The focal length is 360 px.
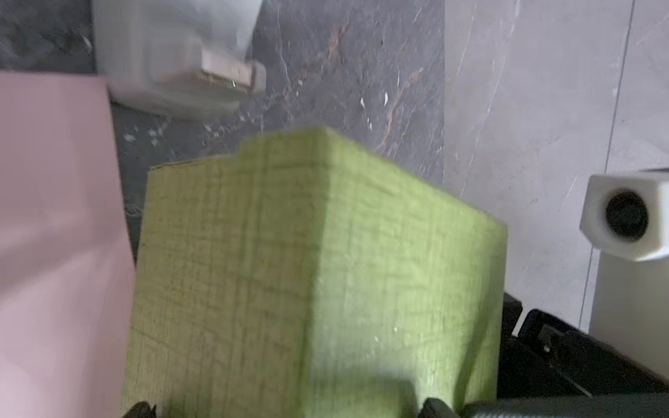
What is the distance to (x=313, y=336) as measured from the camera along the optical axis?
6.1cm

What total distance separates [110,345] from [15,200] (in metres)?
0.064

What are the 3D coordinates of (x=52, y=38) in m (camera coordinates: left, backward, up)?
(0.093, -0.107, 0.053)

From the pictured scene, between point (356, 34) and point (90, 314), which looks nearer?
point (90, 314)

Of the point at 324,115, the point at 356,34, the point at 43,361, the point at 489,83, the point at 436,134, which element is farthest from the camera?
the point at 489,83

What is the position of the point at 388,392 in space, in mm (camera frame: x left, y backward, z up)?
(-12, -82, -39)

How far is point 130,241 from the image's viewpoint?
0.137 metres

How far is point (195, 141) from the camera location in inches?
6.31

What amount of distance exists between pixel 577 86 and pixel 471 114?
0.119m

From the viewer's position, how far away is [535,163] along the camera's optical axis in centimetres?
52.8

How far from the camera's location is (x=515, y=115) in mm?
518

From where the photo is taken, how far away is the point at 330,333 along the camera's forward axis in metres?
0.065

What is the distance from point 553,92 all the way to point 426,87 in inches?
7.15

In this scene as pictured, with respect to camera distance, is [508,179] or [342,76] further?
[508,179]

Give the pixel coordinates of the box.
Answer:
[278, 277]

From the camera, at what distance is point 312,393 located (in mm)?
61

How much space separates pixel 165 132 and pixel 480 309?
0.458ft

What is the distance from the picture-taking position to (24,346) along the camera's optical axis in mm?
107

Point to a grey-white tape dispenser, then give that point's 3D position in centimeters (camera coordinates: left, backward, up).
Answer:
(179, 30), at (5.4, -11.7, 5.7)
